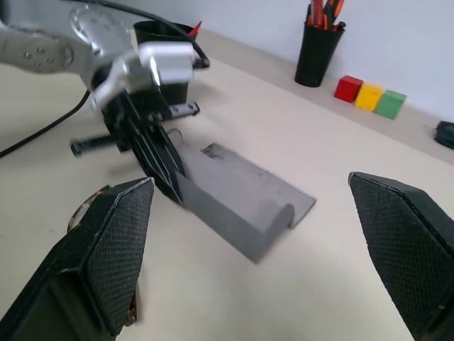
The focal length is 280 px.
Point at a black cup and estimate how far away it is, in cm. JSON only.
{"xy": [316, 70], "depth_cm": 57.9}
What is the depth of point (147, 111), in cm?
25.0
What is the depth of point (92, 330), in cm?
6.3
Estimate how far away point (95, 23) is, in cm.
24.8
